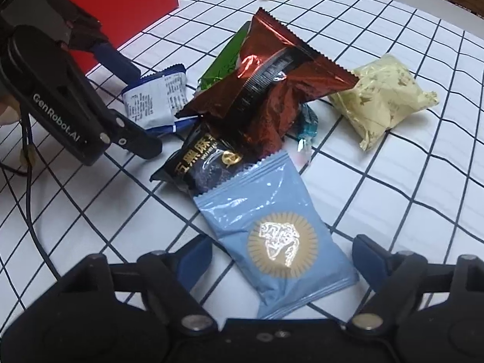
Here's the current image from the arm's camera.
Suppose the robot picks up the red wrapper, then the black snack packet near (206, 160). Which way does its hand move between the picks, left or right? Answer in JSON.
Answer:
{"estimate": "left"}
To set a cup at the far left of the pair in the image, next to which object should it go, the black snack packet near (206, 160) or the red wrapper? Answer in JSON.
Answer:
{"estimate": "the black snack packet"}
